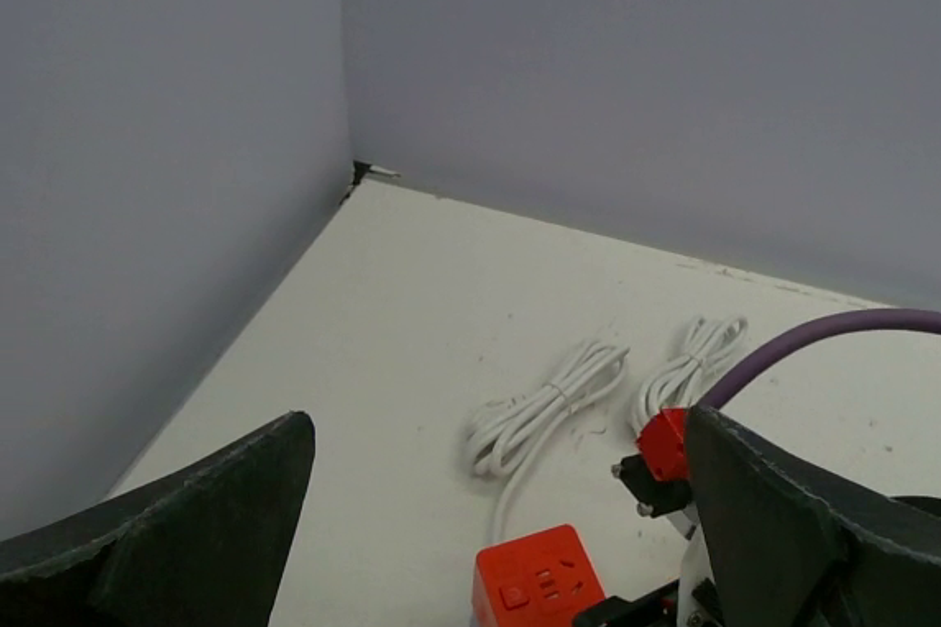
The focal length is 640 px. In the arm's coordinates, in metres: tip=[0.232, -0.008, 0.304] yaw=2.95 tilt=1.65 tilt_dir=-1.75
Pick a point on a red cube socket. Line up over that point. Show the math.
Red cube socket: pixel (534, 580)
Spot straight below the gripper: below the image
Gap right in the image ≈ 0.034 m
Gap up in the image ≈ 0.056 m
Image right, in the arm's axes = (cos(yaw), sin(yaw)) = (cos(2.95), sin(2.95)) = (-0.982, 0.190)
Image up, in the arm's axes = (-sin(yaw), cos(yaw)) = (-0.190, -0.982)
Move = gap right * image right + gap up * image up = 0.034 * (-0.982, 0.190) + 0.056 * (-0.190, -0.982) = (-0.044, -0.049) m
New position = tip + move = (0.232, -0.008) + (-0.044, -0.049) = (0.188, -0.057) m
Distance to move = sqrt((-0.044)^2 + (-0.049)^2) = 0.066 m
Lined up before the move (within 0.02 m)? 0.066 >= 0.02, so no
